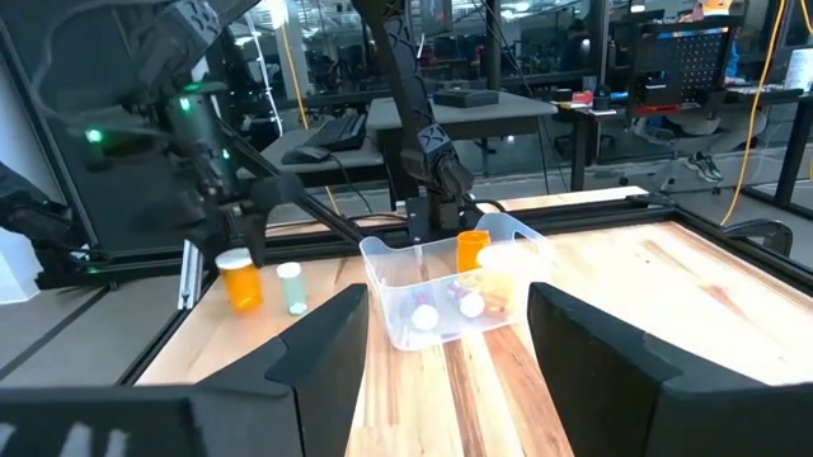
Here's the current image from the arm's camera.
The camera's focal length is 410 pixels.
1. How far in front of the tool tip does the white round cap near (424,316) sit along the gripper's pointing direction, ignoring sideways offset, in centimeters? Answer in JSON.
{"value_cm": 25.4}
